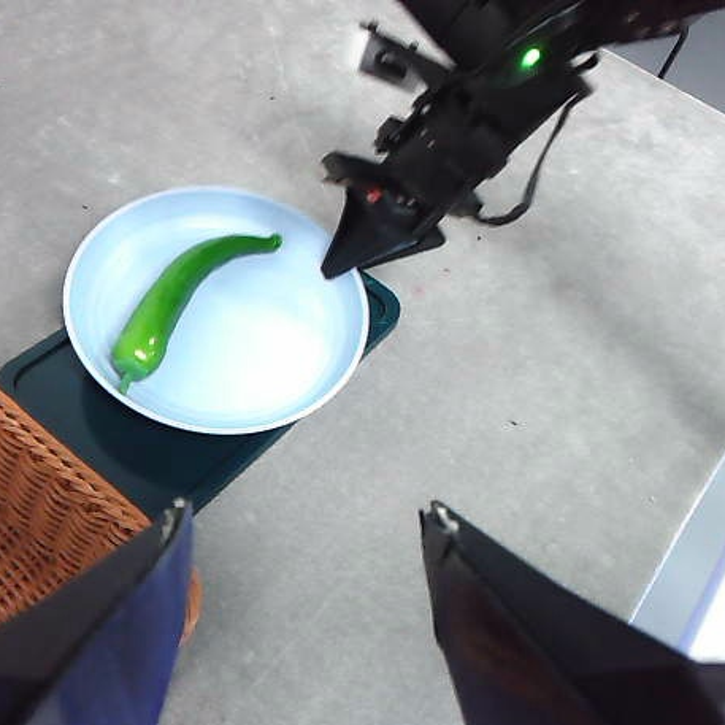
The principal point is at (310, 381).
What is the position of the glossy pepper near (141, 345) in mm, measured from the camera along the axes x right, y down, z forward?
(-107, -23, 457)
